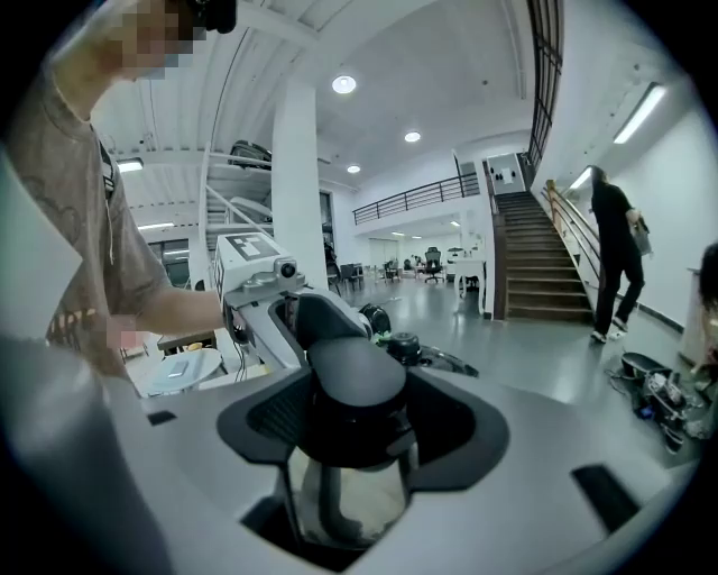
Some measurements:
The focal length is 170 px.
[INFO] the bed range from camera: Not in frame
[INFO] white column position in the image: (297, 190)
[INFO] pixel (368, 180) depth estimate: 7.2 m
